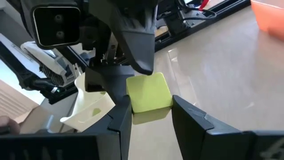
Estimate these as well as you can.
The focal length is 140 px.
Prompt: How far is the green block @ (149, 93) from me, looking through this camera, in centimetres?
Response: 10.4cm

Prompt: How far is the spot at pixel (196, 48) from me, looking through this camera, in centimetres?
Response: 37.3cm

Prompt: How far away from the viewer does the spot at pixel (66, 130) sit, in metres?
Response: 0.444m

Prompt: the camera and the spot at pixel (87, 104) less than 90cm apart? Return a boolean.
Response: true

